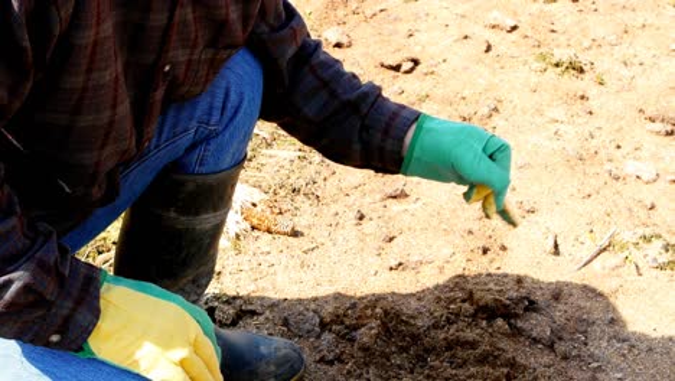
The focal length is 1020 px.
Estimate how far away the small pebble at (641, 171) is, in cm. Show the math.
Opposite edges: (625, 162), (657, 178)
True size ≈ 9.1 cm
Apparent size = √((657 − 625)² + (178 − 162)²) = 36 px
Depth = focal length × true size ÷ apparent size = 1020 × 9.1 ÷ 36 = 257.8 cm
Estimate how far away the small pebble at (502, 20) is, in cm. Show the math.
Opposite edges: (488, 18), (518, 26)
True size ≈ 9.6 cm
Apparent size = √((518 − 488)² + (26 − 18)²) = 31 px
Depth = focal length × true size ÷ apparent size = 1020 × 9.6 ÷ 31 = 315.9 cm
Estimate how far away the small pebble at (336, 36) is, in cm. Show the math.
Opposite edges: (322, 37), (350, 37)
True size ≈ 8.1 cm
Apparent size = 350 − 322 = 28 px
Depth = focal length × true size ÷ apparent size = 1020 × 8.1 ÷ 28 = 295.1 cm
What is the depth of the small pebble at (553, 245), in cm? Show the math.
Opposite edges: (554, 233), (554, 256)
True size ≈ 5.2 cm
Apparent size = 256 − 233 = 23 px
Depth = focal length × true size ÷ apparent size = 1020 × 5.2 ÷ 23 = 230.6 cm
